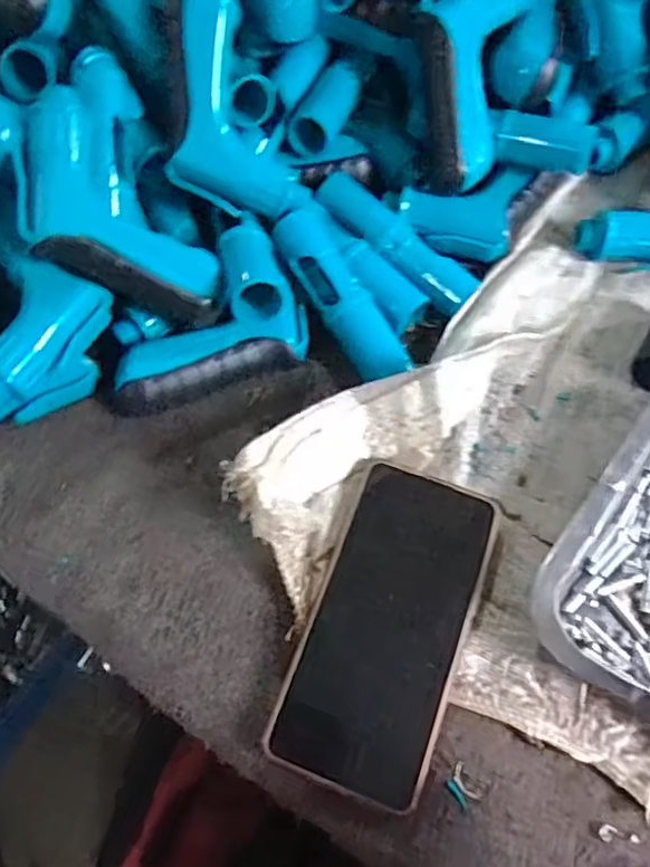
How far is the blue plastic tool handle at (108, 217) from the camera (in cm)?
38.1
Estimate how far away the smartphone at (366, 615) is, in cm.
34.2
